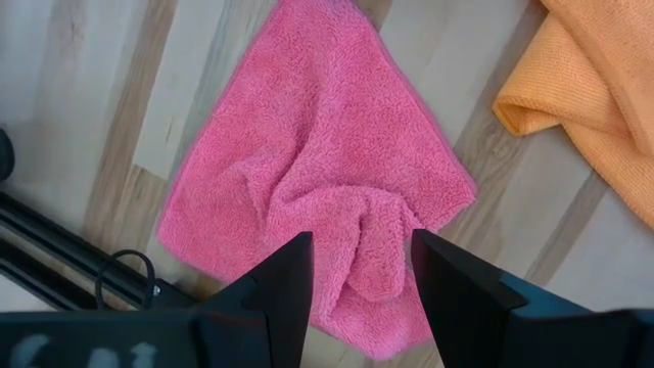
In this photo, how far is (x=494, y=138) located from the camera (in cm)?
24.0

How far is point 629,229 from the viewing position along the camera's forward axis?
226mm

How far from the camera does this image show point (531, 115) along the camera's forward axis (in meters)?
0.22

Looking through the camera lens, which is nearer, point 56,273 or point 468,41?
point 468,41

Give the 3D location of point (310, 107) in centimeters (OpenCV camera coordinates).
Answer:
(-1.6, -6.4, 26.7)

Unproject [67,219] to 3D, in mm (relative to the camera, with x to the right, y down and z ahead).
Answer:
(-282, 34, 352)

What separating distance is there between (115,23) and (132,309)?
0.900 feet

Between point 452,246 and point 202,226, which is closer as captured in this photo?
point 452,246

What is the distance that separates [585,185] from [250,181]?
0.805ft

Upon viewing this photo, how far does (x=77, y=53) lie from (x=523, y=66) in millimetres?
390

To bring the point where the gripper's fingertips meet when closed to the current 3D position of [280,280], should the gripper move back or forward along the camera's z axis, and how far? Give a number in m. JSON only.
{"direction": "back", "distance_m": 0.039}

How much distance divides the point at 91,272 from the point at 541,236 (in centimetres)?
40.7

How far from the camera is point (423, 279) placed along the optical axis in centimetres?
9.5

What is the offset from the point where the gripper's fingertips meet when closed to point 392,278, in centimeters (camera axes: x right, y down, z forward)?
(3.8, 5.0, 14.1)

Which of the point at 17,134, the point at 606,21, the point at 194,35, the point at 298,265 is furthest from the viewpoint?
the point at 17,134

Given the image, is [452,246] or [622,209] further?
[622,209]

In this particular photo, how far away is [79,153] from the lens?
33.5 centimetres

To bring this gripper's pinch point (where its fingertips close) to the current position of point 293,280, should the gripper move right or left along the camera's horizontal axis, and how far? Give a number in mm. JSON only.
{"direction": "left", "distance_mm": 18}

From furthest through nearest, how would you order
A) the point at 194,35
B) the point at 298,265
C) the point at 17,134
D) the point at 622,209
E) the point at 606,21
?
the point at 17,134, the point at 194,35, the point at 622,209, the point at 606,21, the point at 298,265

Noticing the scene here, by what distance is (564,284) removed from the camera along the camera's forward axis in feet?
0.79

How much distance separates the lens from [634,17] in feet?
0.62

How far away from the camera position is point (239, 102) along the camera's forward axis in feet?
0.91

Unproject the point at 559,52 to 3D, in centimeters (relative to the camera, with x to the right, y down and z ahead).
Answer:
(14.4, -8.5, 20.5)

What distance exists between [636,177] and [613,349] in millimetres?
244

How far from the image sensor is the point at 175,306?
11.87 inches

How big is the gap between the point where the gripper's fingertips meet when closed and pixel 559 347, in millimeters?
67

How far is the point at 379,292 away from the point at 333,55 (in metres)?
0.18
